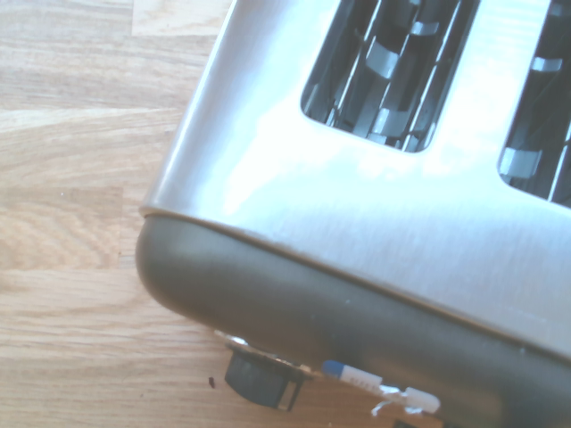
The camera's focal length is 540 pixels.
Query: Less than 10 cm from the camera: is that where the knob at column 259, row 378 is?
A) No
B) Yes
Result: A
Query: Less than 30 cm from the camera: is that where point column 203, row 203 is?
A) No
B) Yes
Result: B
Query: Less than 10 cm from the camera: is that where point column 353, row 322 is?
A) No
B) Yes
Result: A
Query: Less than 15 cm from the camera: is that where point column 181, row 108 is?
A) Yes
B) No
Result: B
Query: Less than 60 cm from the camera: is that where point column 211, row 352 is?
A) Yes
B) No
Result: A
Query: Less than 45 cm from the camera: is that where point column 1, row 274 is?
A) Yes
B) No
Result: A
